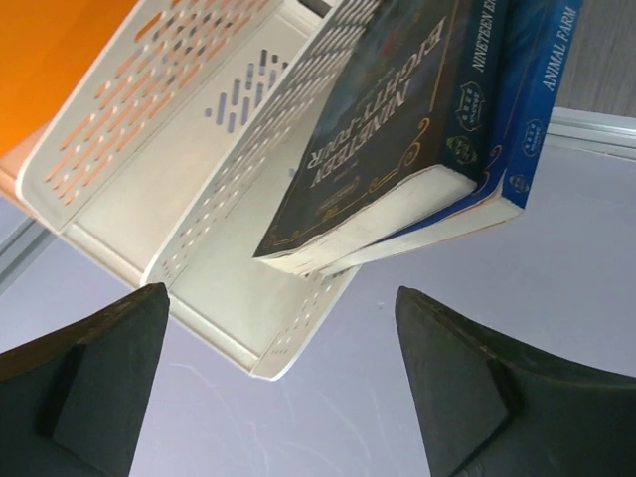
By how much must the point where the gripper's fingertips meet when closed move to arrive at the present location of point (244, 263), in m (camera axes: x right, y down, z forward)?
(-0.038, -0.001, 0.149)

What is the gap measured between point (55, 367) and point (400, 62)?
0.568ft

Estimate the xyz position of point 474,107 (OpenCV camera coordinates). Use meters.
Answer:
(0.048, -0.041, 0.136)

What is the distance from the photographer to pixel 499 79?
0.143 metres

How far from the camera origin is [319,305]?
0.760ft

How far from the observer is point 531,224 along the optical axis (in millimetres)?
370

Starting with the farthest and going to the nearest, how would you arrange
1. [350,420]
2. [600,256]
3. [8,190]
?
[600,256] → [350,420] → [8,190]

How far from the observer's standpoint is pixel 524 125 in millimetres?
127

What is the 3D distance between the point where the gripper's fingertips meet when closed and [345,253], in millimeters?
55

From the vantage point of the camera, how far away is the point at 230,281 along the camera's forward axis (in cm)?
29.2

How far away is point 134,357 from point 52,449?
0.129ft

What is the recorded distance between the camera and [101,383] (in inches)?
3.58

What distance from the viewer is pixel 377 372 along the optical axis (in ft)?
1.090

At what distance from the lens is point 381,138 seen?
0.170 metres

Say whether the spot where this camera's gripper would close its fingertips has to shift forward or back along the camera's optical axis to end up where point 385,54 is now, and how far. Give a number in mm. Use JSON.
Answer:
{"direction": "forward", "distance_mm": 64}

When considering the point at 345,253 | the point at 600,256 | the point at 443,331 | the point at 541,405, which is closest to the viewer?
the point at 541,405

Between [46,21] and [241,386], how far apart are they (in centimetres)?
28.4

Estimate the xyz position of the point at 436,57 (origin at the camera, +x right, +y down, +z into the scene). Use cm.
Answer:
(4.2, -6.5, 15.7)

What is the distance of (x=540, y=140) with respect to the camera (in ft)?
0.414

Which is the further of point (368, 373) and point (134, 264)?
point (368, 373)

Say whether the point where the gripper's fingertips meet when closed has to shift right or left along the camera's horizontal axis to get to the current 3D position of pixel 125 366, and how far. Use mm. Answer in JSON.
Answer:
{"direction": "left", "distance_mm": 35}

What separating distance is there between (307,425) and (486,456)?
0.260 meters

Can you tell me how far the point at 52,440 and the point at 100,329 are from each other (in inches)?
1.11

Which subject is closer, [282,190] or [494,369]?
[494,369]

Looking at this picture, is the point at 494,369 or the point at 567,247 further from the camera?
the point at 567,247

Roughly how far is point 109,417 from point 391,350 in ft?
0.887

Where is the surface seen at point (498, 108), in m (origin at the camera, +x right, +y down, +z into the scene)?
(0.056, -0.040, 0.137)
